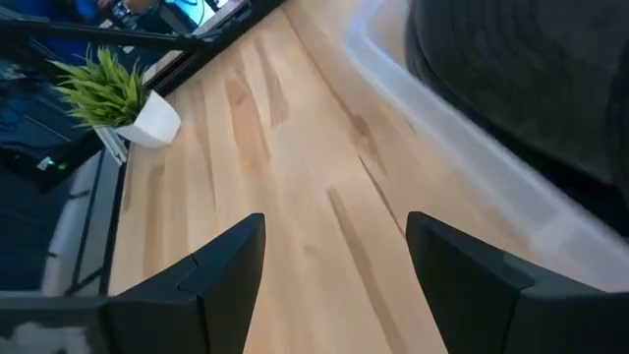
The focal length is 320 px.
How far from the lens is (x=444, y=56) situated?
30.6 centimetres

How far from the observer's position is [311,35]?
46.3 cm

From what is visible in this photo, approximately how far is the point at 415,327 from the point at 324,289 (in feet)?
0.25

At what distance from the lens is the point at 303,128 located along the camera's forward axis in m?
0.37

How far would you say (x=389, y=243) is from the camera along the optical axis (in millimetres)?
251

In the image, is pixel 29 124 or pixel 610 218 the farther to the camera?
pixel 29 124

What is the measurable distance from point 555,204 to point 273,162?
0.26 m

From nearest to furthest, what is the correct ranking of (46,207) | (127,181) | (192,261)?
(192,261) < (127,181) < (46,207)

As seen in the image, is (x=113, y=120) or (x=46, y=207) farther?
(x=46, y=207)

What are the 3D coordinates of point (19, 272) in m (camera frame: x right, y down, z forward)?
(-2.118, 0.685, 2.287)

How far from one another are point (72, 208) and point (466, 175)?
3.51m

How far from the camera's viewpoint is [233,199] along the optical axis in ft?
1.23

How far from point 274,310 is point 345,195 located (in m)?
0.12

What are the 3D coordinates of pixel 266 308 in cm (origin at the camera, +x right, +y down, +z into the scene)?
(-4.1, 11.4, 27.9)

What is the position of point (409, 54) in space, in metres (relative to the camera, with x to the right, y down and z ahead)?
(0.102, -0.131, 0.341)

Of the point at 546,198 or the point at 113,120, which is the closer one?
the point at 546,198

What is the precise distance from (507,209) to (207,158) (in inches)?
14.27

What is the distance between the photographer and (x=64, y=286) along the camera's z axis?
234.9 centimetres

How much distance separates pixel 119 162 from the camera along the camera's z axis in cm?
58.4

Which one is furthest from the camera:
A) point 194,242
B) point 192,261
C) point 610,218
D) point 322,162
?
point 194,242

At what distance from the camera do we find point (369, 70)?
14.28 inches

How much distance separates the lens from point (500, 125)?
0.25 meters

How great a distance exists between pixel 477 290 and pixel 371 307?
181 mm
